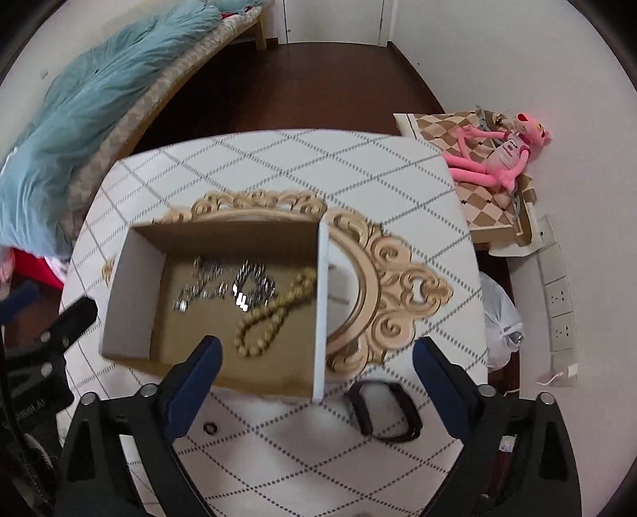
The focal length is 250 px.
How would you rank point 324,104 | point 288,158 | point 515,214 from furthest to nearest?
1. point 324,104
2. point 515,214
3. point 288,158

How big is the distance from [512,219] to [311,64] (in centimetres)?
153.8

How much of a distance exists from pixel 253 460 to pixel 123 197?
1.247 feet

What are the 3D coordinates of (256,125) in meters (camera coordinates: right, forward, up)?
(-0.272, 0.957, 0.663)

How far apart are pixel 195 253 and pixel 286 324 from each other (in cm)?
11.3

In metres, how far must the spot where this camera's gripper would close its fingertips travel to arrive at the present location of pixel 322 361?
0.017

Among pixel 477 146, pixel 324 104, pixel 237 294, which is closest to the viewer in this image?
pixel 237 294

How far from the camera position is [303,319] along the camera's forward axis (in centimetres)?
21.1

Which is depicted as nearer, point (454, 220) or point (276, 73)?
point (454, 220)

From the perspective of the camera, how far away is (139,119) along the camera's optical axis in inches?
16.91

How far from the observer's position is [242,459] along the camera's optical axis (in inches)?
6.53

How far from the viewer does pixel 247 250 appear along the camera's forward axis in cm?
21.3

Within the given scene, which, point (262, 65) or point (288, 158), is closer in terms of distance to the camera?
point (288, 158)

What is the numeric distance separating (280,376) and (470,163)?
0.695 metres

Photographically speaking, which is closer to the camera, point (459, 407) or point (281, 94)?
point (459, 407)

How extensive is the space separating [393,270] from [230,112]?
1233 millimetres

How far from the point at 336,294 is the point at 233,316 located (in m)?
0.096

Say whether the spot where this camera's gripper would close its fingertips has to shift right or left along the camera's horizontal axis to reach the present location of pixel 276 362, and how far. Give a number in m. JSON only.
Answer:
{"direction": "left", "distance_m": 0.035}

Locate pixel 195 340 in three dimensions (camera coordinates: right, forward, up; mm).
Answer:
(-114, 205, -66)

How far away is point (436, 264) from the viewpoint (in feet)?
0.751

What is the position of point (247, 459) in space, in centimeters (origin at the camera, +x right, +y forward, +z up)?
(-6.2, 16.6, -17.1)

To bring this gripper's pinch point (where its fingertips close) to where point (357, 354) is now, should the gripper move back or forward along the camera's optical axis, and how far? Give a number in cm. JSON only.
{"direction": "forward", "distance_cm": 7.2}

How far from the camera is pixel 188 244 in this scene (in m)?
0.204

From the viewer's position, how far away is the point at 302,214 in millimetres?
251

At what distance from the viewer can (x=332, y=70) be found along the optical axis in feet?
3.856

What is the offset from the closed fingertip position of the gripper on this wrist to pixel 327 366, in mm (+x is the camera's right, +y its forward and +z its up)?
(8, 69, -46)

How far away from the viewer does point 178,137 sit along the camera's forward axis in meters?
0.959
